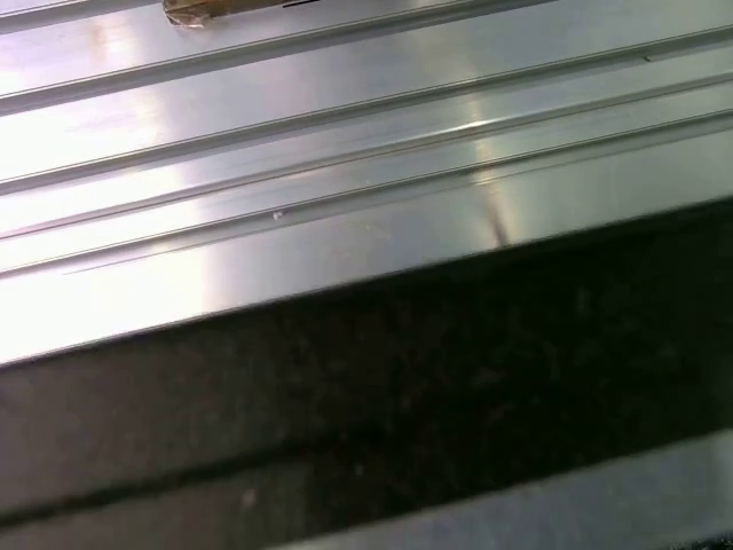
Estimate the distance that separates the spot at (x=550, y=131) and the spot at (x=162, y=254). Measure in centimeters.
The distance is about 19 centimeters.

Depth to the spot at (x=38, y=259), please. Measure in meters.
The camera is 0.20 meters from the spot at (x=38, y=259).

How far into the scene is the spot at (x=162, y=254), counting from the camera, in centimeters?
The spot at (x=162, y=254) sits about 20 centimeters away.

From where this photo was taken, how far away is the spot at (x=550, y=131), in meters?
0.21 meters or so.

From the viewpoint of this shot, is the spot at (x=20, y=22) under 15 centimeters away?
no

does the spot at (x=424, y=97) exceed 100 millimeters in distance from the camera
yes

